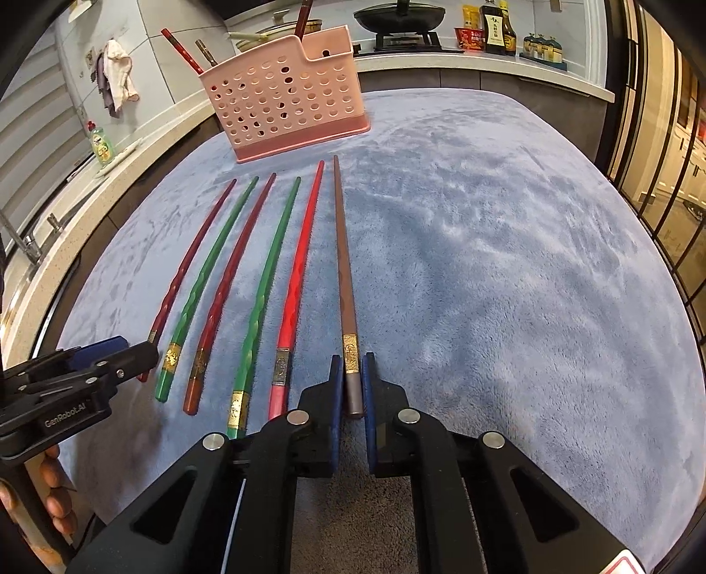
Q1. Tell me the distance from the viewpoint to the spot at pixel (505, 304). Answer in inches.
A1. around 4.8 in

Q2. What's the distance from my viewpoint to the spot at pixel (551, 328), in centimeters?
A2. around 11.0 cm

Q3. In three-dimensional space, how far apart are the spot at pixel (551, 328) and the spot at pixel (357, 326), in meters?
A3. around 0.100 m

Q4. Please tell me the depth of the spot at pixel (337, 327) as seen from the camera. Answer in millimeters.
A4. around 139 mm

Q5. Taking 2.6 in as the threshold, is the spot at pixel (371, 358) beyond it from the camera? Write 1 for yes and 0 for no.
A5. 1

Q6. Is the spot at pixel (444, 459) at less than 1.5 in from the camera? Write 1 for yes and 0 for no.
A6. 0

